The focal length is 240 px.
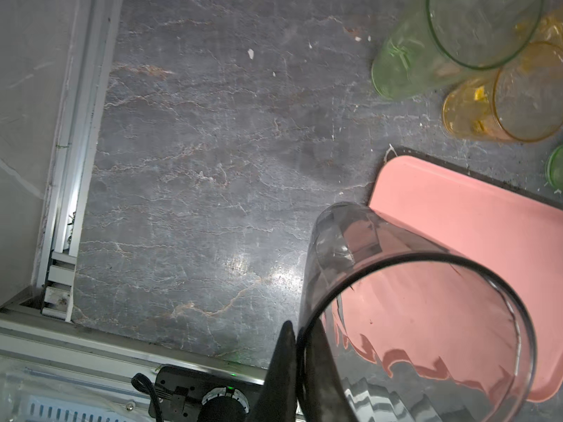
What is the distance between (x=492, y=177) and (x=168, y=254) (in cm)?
44.6

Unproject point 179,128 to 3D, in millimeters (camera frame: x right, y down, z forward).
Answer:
(-122, -95, 296)

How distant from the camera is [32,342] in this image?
1.150ft

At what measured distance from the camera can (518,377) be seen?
0.261 feet

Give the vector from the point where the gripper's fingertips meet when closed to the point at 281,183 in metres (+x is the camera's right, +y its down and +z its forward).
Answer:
(-0.007, -0.081, 0.209)

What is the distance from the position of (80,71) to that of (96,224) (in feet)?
0.60

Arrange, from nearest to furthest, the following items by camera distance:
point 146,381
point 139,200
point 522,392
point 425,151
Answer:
point 522,392 < point 425,151 < point 139,200 < point 146,381

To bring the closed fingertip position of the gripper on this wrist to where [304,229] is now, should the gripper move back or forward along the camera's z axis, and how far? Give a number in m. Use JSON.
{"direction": "forward", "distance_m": 0.219}

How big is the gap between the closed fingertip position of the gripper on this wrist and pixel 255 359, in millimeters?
301

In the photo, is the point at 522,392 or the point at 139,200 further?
the point at 139,200

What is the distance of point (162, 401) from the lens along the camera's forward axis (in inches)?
13.50

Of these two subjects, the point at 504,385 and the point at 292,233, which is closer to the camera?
the point at 504,385

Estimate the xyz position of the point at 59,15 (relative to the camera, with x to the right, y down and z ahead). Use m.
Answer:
(-0.267, -0.223, 0.304)

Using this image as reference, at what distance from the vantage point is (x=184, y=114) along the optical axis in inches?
11.55

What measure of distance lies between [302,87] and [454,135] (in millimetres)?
200

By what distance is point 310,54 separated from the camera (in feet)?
0.90

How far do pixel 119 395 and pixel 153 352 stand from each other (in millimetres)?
73

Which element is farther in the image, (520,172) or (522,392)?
(520,172)

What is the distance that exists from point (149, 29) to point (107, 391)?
440mm

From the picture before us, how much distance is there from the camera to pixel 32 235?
366mm

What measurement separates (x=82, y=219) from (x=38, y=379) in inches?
8.29

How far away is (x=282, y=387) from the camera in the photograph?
0.07 metres

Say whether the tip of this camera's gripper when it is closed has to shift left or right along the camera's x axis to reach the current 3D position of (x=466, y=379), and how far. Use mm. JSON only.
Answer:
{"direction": "right", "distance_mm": 68}

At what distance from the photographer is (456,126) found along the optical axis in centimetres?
25.6

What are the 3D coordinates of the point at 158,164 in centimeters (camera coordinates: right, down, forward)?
(-15.0, -5.4, 30.5)

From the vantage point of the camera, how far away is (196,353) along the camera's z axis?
0.35 m

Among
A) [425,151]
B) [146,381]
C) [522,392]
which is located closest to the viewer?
[522,392]
